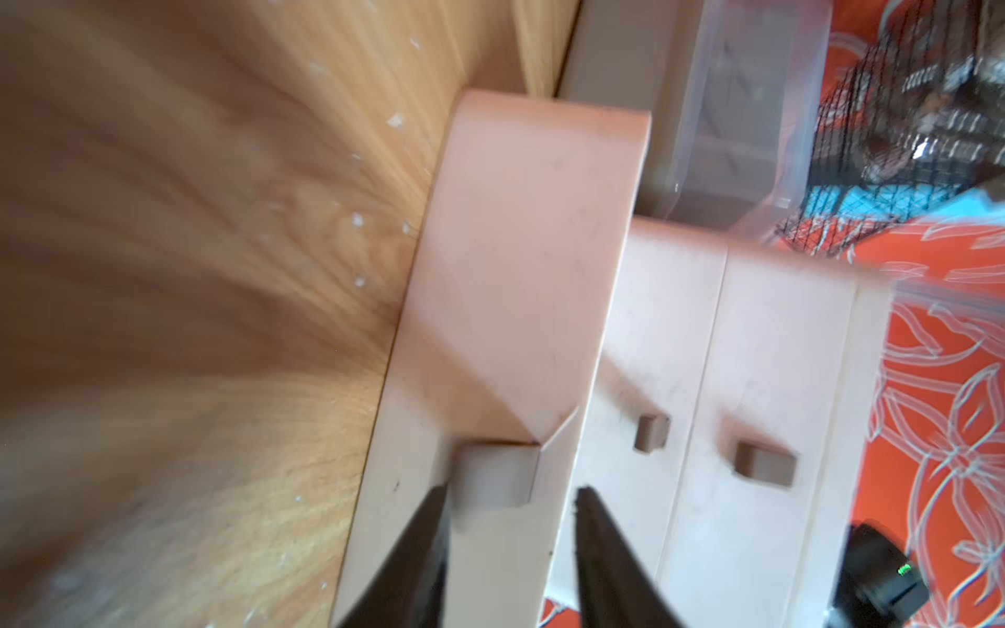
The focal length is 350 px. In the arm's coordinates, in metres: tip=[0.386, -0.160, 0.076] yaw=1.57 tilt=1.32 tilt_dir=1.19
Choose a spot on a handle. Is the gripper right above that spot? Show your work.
Handle: pixel (495, 476)
Going straight down, the gripper lands at: (319, 443)
Gap right in the image ≈ 0.010 m
Gap up in the image ≈ -0.018 m
Image right, in the arm's axes = (cos(yaw), sin(yaw)) = (cos(1.57), sin(1.57)) = (0.001, 1.000)
Image up, in the arm's axes = (-sin(yaw), cos(yaw)) = (-1.000, 0.001)
Move = gap right × image right + gap up × image up = 0.010 × (0.001, 1.000) + (-0.018) × (-1.000, 0.001) = (0.018, 0.010) m
Goal = tip + move = (0.386, -0.160) + (0.018, 0.010) = (0.404, -0.150) m
Length of the move = √(0.018² + 0.010²) = 0.021 m
Lined up (within 0.02 m)? 0.021 ≥ 0.02, so no
